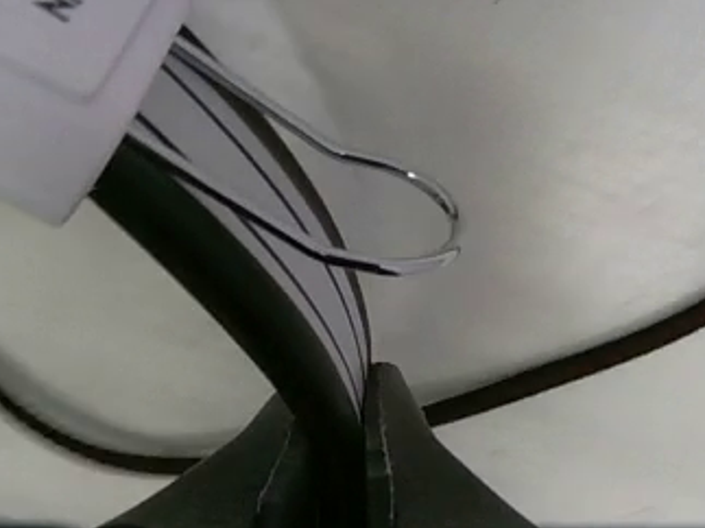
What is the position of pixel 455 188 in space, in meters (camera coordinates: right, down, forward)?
(0.018, -0.013, 0.149)

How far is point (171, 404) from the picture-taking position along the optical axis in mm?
175

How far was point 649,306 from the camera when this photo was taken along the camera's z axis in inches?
6.11

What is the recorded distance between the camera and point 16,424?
0.594 feet

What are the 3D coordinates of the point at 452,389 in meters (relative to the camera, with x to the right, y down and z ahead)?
(0.020, 0.025, 0.167)

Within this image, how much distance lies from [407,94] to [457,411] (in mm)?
64

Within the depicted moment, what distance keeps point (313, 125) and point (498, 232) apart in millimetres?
38

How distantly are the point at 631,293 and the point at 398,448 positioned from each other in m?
0.07

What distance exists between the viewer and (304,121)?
145 millimetres

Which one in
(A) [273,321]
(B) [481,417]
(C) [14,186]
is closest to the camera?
(C) [14,186]

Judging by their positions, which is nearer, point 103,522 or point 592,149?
point 103,522

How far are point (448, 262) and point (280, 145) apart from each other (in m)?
0.04

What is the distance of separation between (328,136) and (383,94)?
0.01 metres

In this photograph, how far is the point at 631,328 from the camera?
15.7 cm

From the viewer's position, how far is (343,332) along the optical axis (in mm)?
143

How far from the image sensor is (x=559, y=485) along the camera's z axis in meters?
0.18

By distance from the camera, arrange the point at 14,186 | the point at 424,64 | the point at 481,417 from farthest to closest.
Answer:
the point at 481,417 → the point at 424,64 → the point at 14,186

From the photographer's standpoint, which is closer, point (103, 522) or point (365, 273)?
point (103, 522)

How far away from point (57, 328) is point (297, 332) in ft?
0.28

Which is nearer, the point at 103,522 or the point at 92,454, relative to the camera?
the point at 103,522

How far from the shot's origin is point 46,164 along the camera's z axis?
77 mm

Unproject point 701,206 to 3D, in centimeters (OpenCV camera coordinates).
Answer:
(6.0, -1.0, 14.6)

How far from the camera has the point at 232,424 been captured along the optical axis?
0.578 feet
